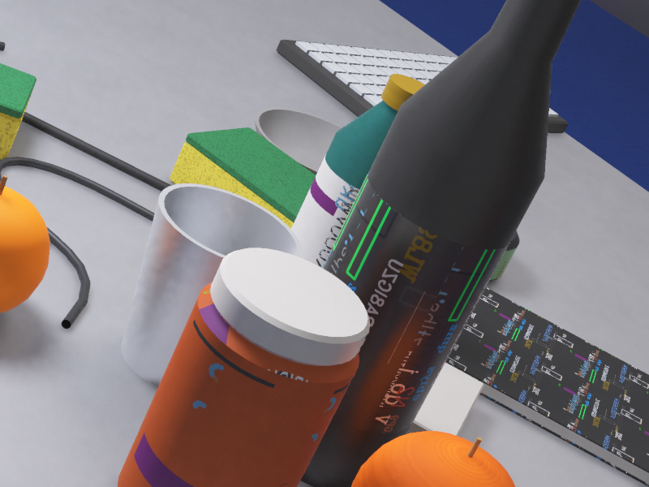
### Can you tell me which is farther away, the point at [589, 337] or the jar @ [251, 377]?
the point at [589, 337]

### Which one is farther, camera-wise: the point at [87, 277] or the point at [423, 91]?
the point at [87, 277]

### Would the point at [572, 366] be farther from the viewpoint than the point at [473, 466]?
yes

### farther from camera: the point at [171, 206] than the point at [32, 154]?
no

